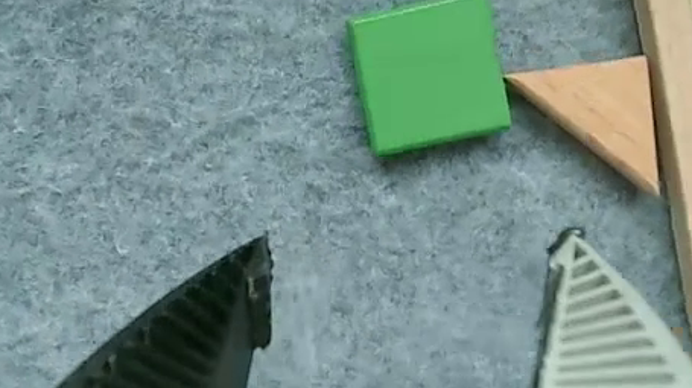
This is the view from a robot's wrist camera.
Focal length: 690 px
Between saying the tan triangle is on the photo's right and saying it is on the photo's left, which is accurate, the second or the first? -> The first
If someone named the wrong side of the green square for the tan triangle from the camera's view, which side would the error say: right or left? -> Left
